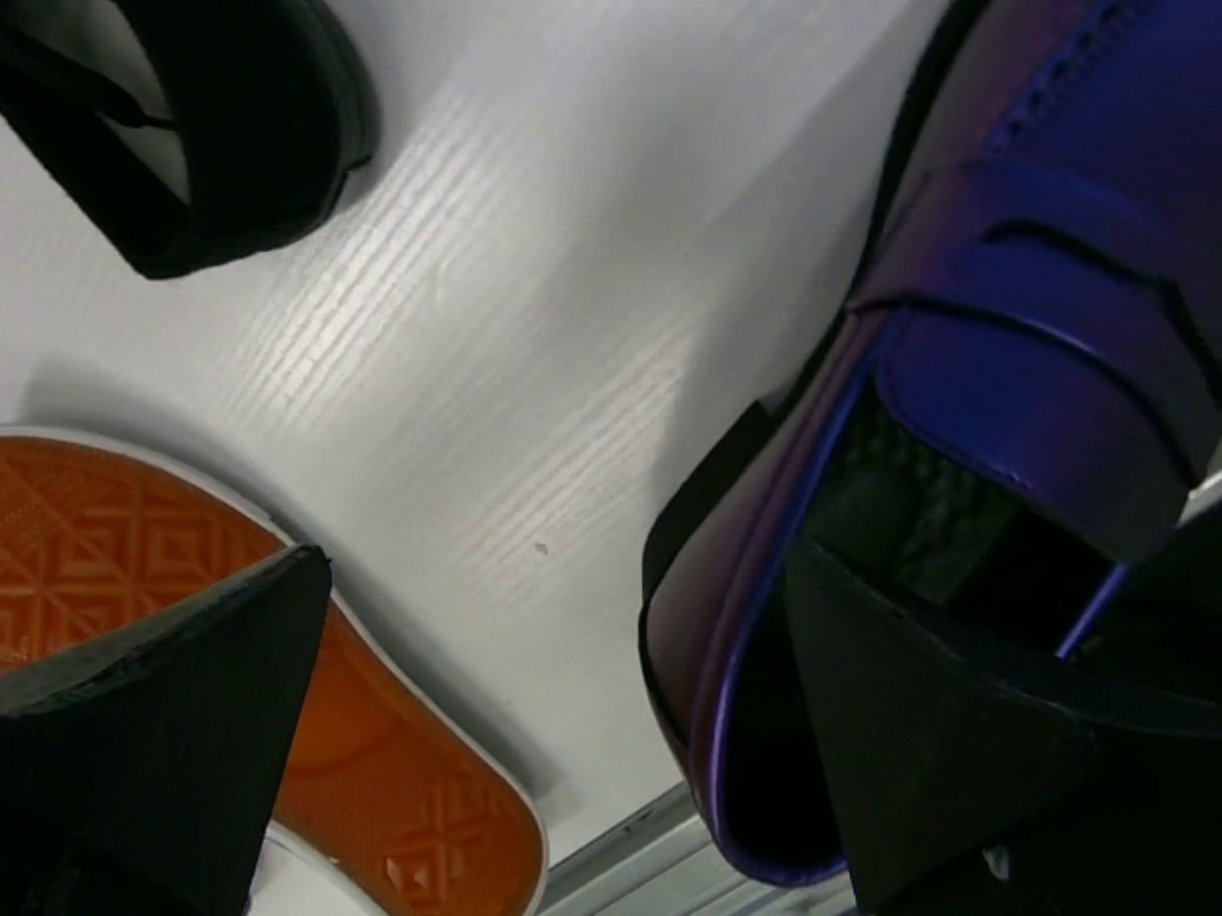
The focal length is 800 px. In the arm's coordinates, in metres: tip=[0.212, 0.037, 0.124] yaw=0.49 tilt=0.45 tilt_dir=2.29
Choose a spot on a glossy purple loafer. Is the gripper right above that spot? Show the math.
Glossy purple loafer: at (1009, 391)
Spot straight below the gripper: (602, 376)
Offset right in the picture ≈ 0.082 m
Offset up in the picture ≈ 0.030 m
Picture right, in the arm's axes = (cos(yaw), sin(yaw)) = (cos(0.49), sin(0.49)) = (0.882, 0.471)
Picture up, in the arm's axes = (-sin(yaw), cos(yaw)) = (-0.471, 0.882)
Move = offset right · picture right + offset up · picture up = 0.082 · (0.882, 0.471) + 0.030 · (-0.471, 0.882) = (0.058, 0.065) m
Target = tip + move = (0.212, 0.037) + (0.058, 0.065) = (0.270, 0.102) m
Length of the move = √(0.058² + 0.065²) = 0.087 m
Lined up (within 0.02 m)? 0.087 ≥ 0.02, so no
